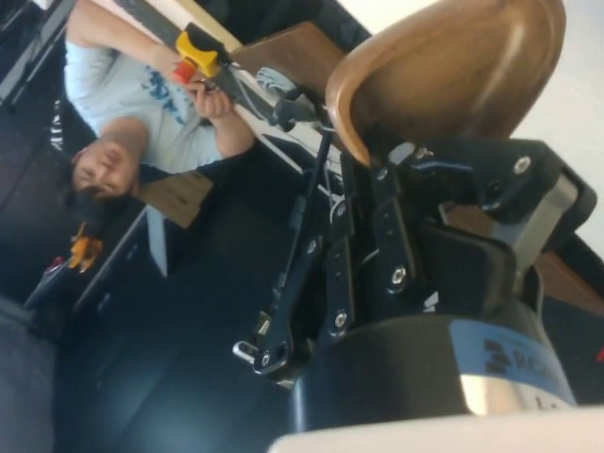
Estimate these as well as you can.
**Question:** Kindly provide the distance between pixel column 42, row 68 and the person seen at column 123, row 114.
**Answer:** approximately 8.0 ft

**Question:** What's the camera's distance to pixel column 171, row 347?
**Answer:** approximately 9.6 ft

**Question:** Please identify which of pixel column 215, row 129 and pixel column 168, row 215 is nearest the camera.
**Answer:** pixel column 215, row 129

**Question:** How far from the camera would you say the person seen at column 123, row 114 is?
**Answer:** approximately 5.7 ft

